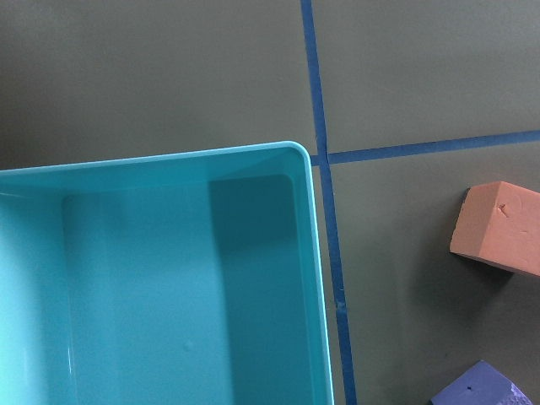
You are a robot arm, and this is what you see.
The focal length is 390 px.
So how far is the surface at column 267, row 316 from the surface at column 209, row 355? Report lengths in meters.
0.065 meters.
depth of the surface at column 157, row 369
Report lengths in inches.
14.3 inches.
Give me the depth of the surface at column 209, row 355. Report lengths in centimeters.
36.2 centimeters.
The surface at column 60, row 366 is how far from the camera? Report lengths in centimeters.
35.9 centimeters.
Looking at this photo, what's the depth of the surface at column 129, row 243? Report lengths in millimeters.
369 millimeters.
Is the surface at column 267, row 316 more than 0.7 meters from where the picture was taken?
No.
